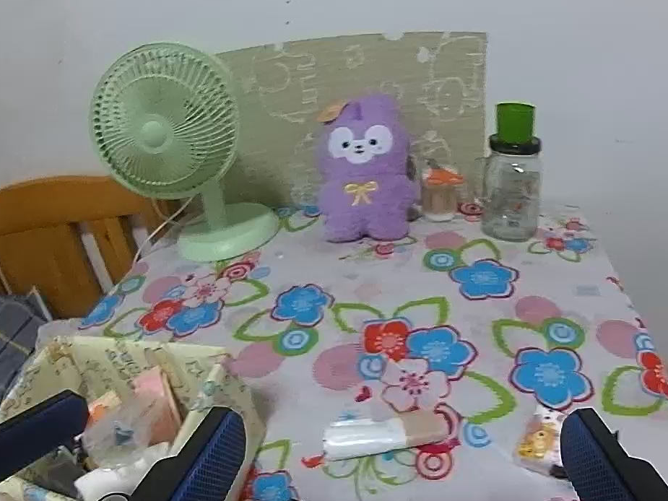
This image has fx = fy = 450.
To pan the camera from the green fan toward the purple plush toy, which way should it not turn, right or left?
Left.
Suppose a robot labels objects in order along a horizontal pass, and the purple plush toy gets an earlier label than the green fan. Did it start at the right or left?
Right.
